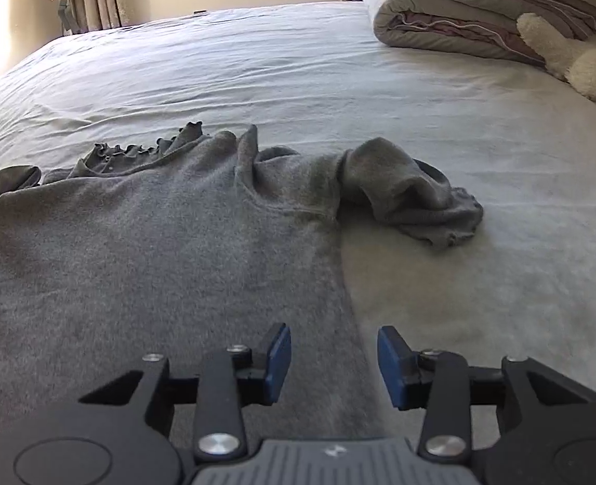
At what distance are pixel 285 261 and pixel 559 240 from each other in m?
0.214

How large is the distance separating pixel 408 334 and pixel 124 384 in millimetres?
170

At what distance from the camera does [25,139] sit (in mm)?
521

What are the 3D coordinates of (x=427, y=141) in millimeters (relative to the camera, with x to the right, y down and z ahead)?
(137, -109, 389)

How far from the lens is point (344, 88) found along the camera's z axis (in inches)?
20.09

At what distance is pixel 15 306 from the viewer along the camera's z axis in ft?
0.800

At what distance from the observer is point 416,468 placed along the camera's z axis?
0.050m

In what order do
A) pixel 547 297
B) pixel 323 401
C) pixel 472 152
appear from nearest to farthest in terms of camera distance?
pixel 323 401, pixel 547 297, pixel 472 152

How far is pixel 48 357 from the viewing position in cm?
20.8

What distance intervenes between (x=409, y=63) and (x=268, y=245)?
19.25 inches

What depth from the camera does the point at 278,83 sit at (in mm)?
551

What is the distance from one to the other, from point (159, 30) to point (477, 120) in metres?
1.162

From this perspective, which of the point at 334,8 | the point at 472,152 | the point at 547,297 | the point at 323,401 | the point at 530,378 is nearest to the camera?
the point at 530,378

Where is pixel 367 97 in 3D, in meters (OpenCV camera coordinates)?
(0.090, -0.192, 0.483)

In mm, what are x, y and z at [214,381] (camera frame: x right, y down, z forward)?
(-19, 30, 80)

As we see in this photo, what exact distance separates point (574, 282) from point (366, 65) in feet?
1.653

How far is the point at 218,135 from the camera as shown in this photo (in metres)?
0.395

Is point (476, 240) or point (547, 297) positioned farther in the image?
point (476, 240)

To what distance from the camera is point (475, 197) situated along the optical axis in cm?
28.3

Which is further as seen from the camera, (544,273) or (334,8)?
(334,8)

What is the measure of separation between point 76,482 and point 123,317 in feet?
0.674

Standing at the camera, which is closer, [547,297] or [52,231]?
[547,297]

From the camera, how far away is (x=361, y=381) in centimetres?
19.1
